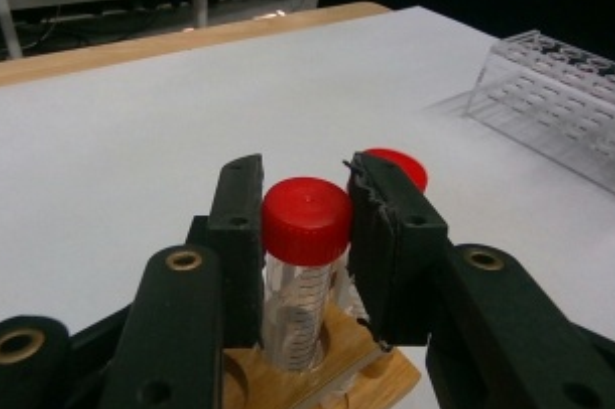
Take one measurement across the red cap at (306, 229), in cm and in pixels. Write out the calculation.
Actual size ≈ 1.9 cm
Edges: (306, 178), (306, 264)
Size in pixels = 264 - 178 = 86 px
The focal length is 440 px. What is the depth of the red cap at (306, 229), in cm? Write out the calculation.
Distance from the camera = focal length * actual size / size in pixels = 440 * 1.9 / 86 = 9.7 cm
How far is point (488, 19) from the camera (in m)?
1.155
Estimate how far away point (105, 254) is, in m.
0.255
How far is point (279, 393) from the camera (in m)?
0.117
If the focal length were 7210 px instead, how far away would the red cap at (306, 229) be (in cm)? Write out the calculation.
Distance from the camera = focal length * actual size / size in pixels = 7210 * 1.9 / 86 = 159.3 cm
